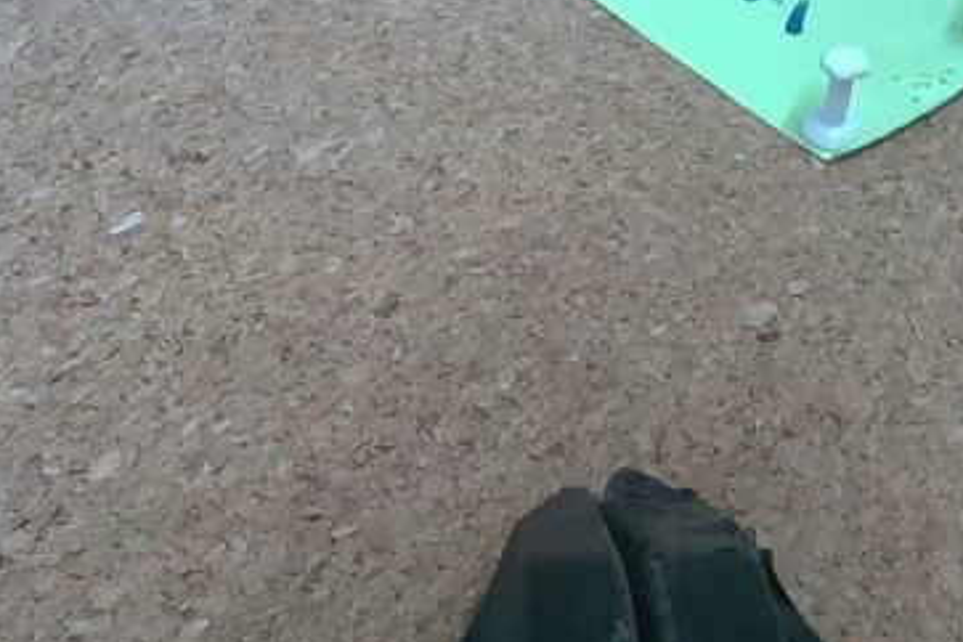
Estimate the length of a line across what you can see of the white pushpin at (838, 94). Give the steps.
True size ≈ 1.4 cm
Edge pixels: (823, 149), (853, 45)
Size in pixels = √((853 - 823)² + (149 - 45)²) = 108 px
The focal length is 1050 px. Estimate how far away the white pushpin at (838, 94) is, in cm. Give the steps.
Depth = focal length × true size / size in pixels = 1050 × 1.4 / 108 = 13.6 cm
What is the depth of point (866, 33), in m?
0.16
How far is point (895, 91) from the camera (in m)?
0.15
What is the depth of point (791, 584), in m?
0.10
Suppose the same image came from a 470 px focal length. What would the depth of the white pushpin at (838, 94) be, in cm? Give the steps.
Depth = focal length × true size / size in pixels = 470 × 1.4 / 108 = 6.1 cm
